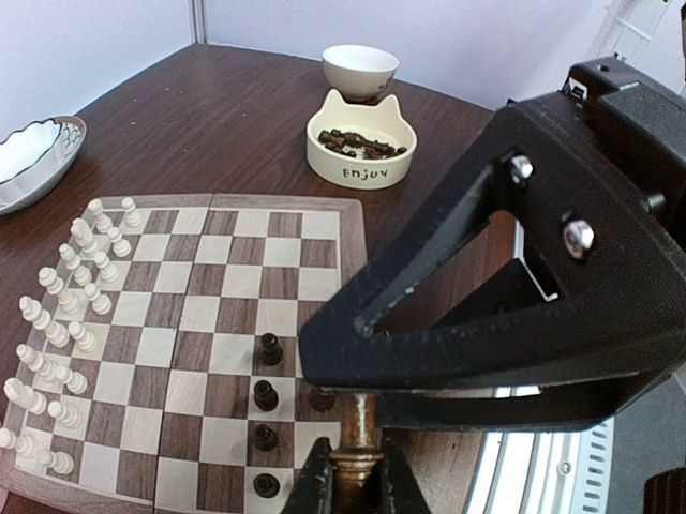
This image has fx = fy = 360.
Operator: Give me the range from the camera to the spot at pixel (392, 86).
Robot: ~56.8 cm
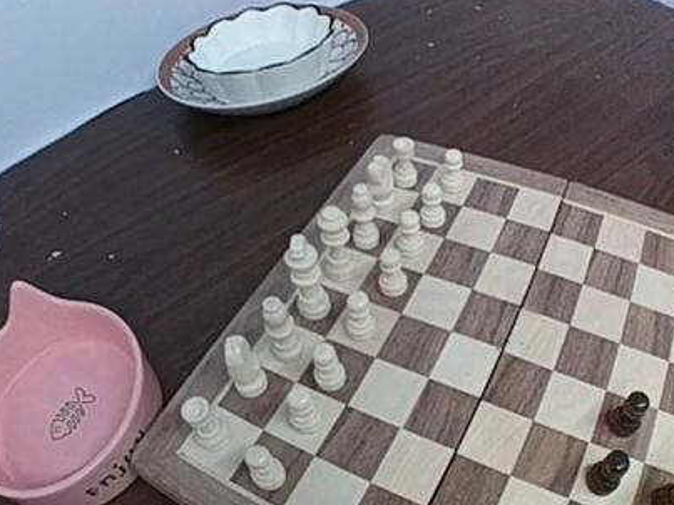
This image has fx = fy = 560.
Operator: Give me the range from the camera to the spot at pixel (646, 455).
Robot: ~22.9 cm
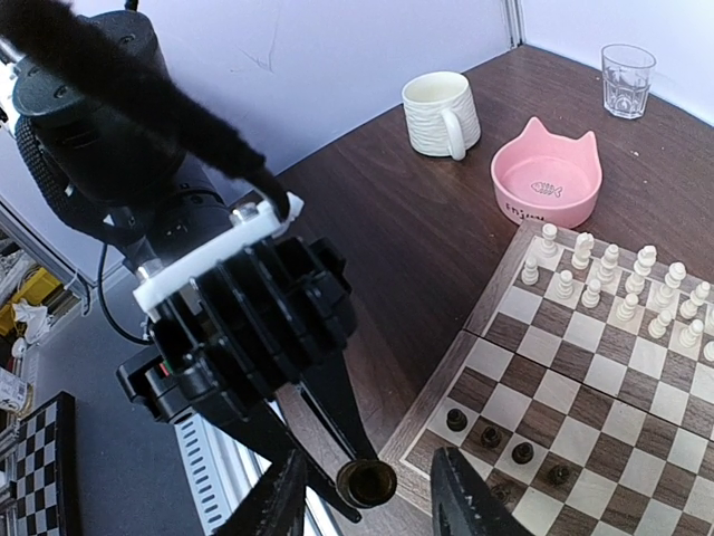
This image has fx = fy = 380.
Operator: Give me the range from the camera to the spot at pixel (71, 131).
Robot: ~9.1 cm
